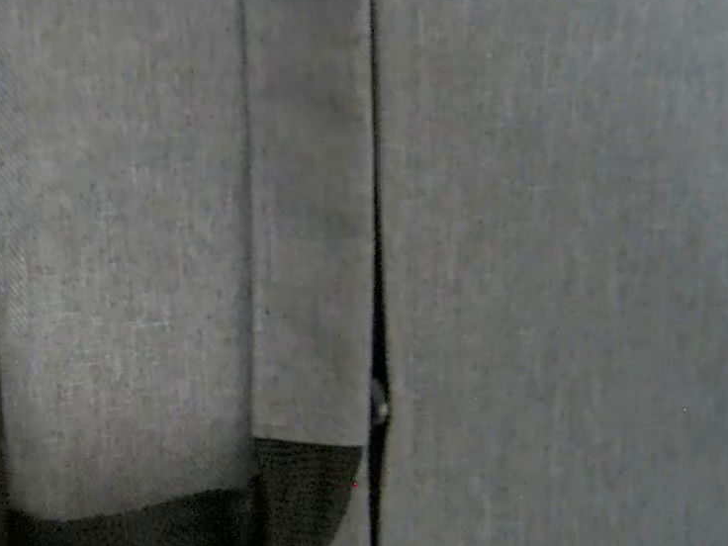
The spot at column 238, row 265 appears at a camera distance of 129 millimeters.
Comparing the spot at column 42, row 397 and the spot at column 575, row 288, the smaller distance from the camera belongs to the spot at column 42, row 397.
Comparing the spot at column 481, row 182 and the spot at column 72, row 527, the smaller distance from the camera belongs to the spot at column 72, row 527.
Of the spot at column 8, row 228 and the spot at column 663, row 410, the one sitting further away is the spot at column 663, row 410.
